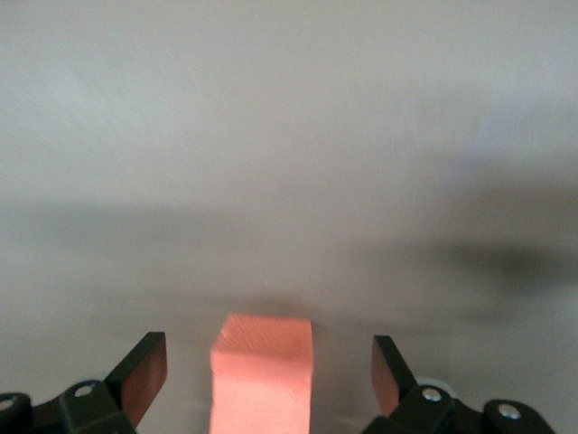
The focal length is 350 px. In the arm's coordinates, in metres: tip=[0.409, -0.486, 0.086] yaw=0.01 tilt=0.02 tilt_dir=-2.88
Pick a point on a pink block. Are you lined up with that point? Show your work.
Pink block: pixel (262, 354)
Going straight down, the gripper lands at: (279, 294)
Offset right in the image ~ -0.008 m
Offset up in the image ~ -0.020 m
Image right, in the arm's axes = (cos(yaw), sin(yaw)) = (cos(0.01), sin(0.01)) = (1.000, 0.010)
Image up, in the arm's axes = (-sin(yaw), cos(yaw)) = (-0.010, 1.000)
Move = offset right * image right + offset up * image up = -0.008 * (1.000, 0.010) + (-0.020) * (-0.010, 1.000) = (-0.008, -0.020) m
Goal = tip + move = (0.409, -0.486) + (-0.008, -0.020) = (0.401, -0.506) m
Distance to move = sqrt((-0.008)**2 + (-0.020)**2) = 0.022 m
Lined up (within 0.02 m)? 0.022 >= 0.02, so no
